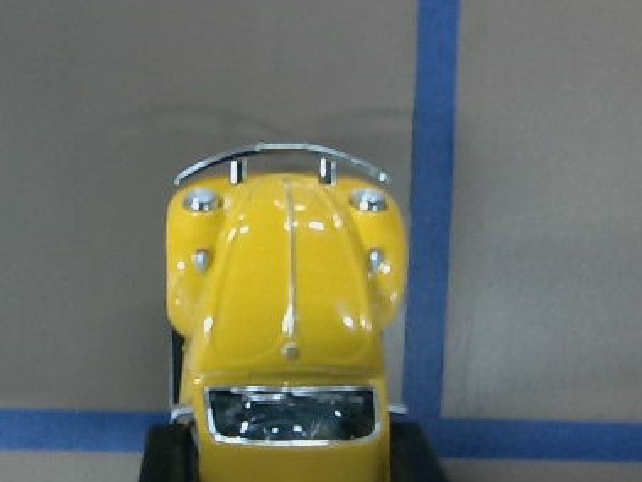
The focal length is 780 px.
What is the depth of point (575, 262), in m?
0.20
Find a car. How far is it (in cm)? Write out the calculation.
Position in the image: (286, 251)
Endpoints: (181, 371), (384, 371)
Size in the image = 384 - 181 = 203 px
True size ≈ 3.7 cm
Depth = focal length · true size / size in the image = 780 · 3.7 / 203 = 14.2 cm
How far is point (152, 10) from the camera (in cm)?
19.1
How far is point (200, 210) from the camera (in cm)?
15.0
